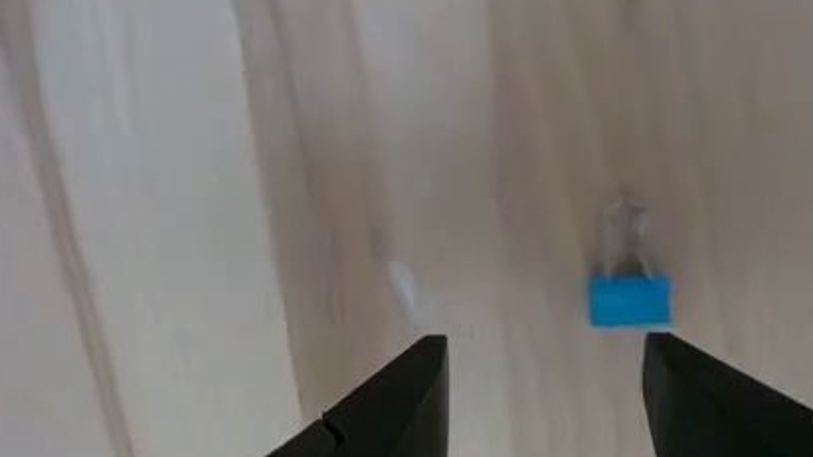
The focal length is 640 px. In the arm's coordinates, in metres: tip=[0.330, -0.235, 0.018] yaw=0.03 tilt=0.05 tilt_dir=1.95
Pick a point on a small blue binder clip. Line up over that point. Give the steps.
Small blue binder clip: pixel (628, 289)
Spot straight below the gripper: (533, 301)
Error right in the picture ~ 0.019 m
Error up in the picture ~ 0.003 m
Picture right, in the arm's axes = (cos(yaw), sin(yaw)) = (cos(0.03), sin(0.03)) = (1.000, 0.030)
Picture up, in the arm's axes = (-sin(yaw), cos(yaw)) = (-0.030, 1.000)
Move = error right * picture right + error up * picture up = 0.019 * (1.000, 0.030) + 0.003 * (-0.030, 1.000) = (0.019, 0.004) m
New position = tip + move = (0.330, -0.235) + (0.019, 0.004) = (0.349, -0.231) m
Distance to move = sqrt(0.019**2 + 0.004**2) = 0.019 m
Lined up before moving (within 0.02 m)? 0.019 < 0.02, so yes
